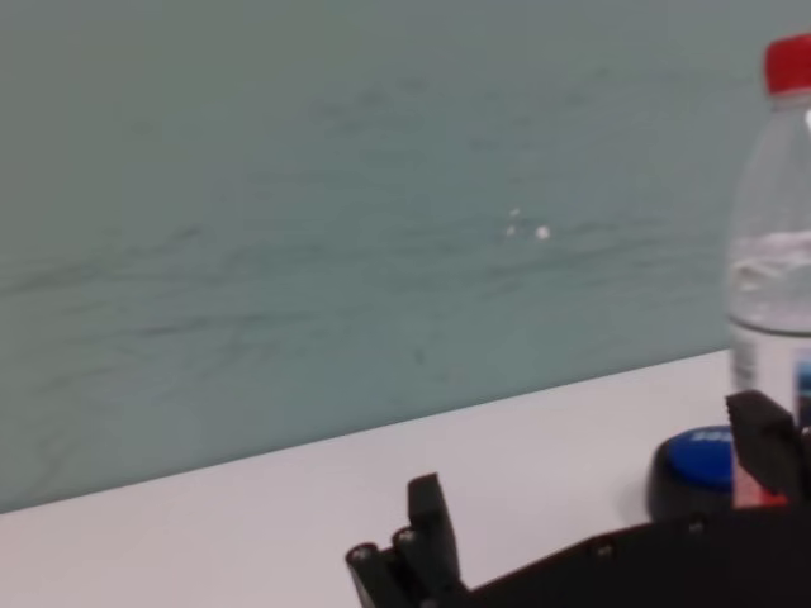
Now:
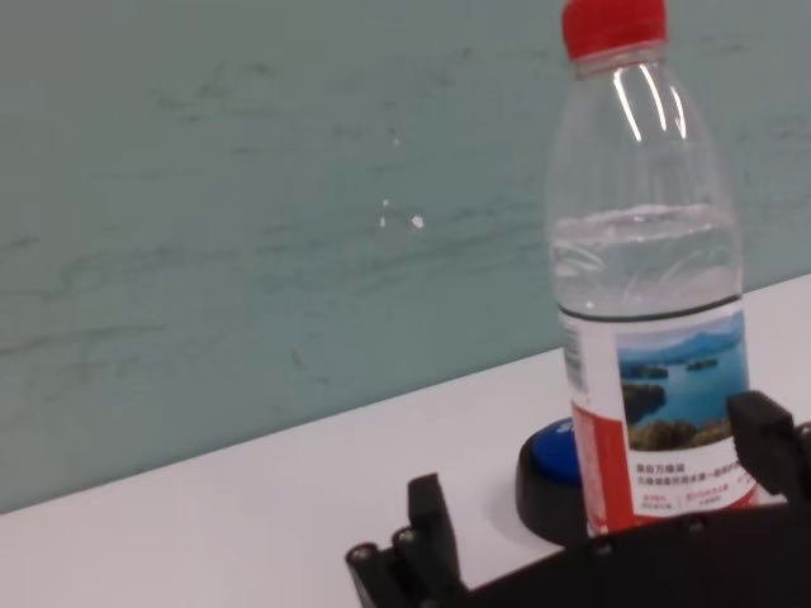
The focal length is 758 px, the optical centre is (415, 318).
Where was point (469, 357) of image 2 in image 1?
[581, 365]
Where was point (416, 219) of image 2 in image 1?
[541, 229]
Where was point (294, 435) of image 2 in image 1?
[415, 425]
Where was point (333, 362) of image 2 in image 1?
[454, 360]
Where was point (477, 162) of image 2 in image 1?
[604, 178]
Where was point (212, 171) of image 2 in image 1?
[362, 175]
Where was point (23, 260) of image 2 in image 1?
[192, 246]
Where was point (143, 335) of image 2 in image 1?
[288, 322]
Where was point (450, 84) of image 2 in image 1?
[586, 102]
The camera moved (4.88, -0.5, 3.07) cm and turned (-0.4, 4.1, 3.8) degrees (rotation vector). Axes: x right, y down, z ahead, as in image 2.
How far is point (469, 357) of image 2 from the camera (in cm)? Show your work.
Same point in image 1: (581, 365)
Lens distortion: small
Corrected for the turn = (581, 365) rotated by (0.4, -4.1, -3.8) degrees = (527, 350)
Parallax in x = 527 - 469 = 58 px
Pixels from centre = 527 - 415 = 112 px
Depth = (focal length * move right - pixels from centre * move ahead) / parallax = (758 * 4.88 - 112 * 3.07) / 58 = (3699.04 - 343.84) / 58 = 3355.2 / 58 = 57.8 cm
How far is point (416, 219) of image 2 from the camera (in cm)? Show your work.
Same point in image 1: (541, 229)
Lens distortion: small
Corrected for the turn = (541, 229) rotated by (0.4, -4.1, -3.8) degrees = (480, 218)
Parallax in x = 480 - 416 = 64 px
Pixels from centre = 480 - 415 = 65 px
Depth = (focal length * move right - pixels from centre * move ahead) / parallax = (758 * 4.88 - 65 * 3.07) / 64 = (3699.04 - 199.55) / 64 = 3499.49 / 64 = 54.7 cm
